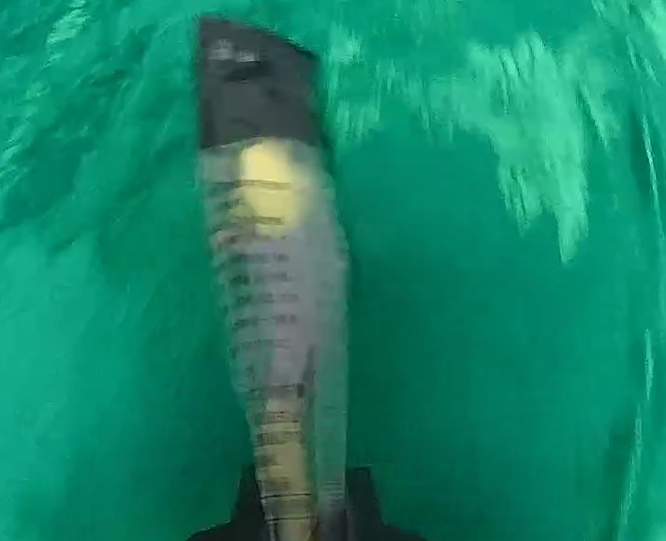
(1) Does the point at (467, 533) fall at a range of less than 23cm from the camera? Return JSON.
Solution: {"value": true}
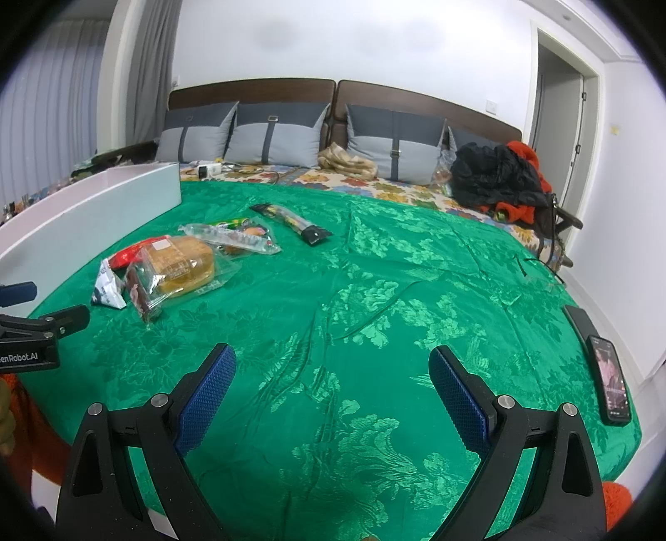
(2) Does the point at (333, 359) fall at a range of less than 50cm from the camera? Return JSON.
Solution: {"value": true}
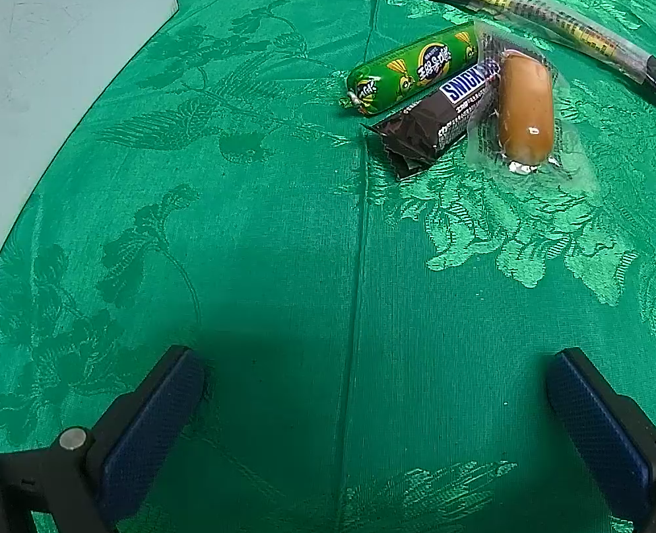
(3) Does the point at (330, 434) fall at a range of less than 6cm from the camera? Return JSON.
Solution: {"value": false}
